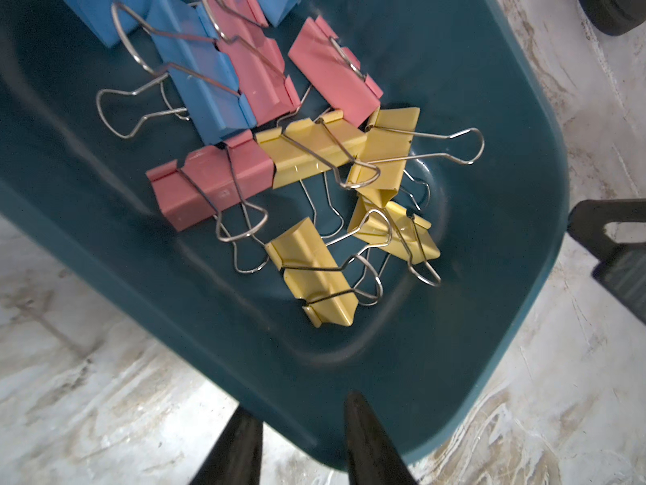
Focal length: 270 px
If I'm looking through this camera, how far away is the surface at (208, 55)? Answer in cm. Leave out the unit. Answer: 10.4
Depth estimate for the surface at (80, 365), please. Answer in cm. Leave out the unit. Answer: 11.4
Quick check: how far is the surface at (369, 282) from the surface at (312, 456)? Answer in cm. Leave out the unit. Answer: 9.0
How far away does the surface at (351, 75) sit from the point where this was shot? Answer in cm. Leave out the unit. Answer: 13.2
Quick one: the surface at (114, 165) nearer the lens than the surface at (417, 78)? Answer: yes
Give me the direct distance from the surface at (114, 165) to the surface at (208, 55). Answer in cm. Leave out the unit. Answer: 5.5
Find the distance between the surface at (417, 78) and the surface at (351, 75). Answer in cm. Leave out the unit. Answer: 3.3
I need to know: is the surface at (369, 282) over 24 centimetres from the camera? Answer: no
